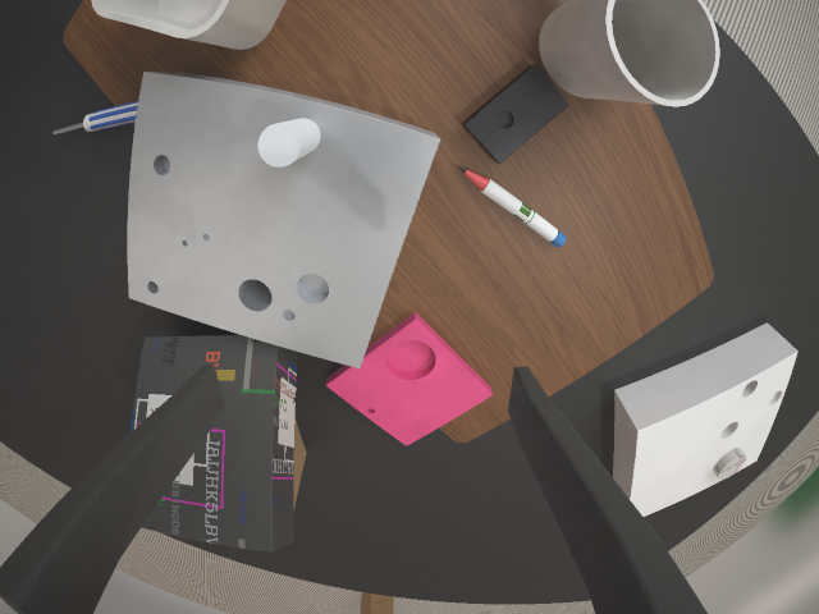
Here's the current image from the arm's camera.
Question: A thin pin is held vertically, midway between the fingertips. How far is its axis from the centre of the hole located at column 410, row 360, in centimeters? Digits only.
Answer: 10.0

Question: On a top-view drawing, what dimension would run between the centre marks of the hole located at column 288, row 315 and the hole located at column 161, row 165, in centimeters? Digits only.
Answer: 12.6

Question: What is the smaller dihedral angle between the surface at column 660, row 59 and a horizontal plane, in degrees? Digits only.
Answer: 90

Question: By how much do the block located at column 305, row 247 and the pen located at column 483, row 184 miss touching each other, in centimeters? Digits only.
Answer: 2.1

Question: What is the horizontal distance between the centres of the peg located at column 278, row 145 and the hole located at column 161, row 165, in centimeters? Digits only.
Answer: 9.2

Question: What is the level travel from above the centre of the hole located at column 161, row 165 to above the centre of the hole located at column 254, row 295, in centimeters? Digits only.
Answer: 10.3

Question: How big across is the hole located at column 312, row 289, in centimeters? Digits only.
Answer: 2.1

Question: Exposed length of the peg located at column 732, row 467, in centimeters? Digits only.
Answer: 1.3

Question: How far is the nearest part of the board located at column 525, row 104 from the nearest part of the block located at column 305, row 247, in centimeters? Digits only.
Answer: 1.8

